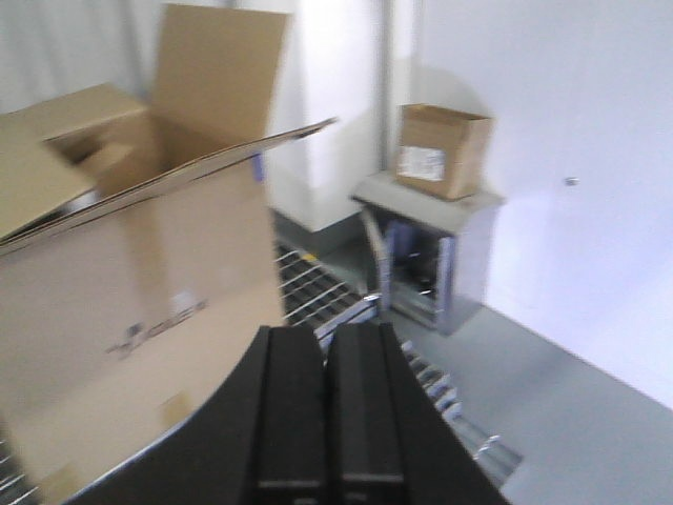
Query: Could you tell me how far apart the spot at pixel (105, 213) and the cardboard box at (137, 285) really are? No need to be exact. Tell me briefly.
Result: Around 6 inches.
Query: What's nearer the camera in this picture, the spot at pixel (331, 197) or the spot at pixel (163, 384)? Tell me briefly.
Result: Going with the spot at pixel (163, 384).
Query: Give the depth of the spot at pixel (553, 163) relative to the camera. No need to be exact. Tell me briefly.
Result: It's roughly 49 inches from the lens.
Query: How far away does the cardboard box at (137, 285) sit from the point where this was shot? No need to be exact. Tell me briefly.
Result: Estimated at 34 inches.
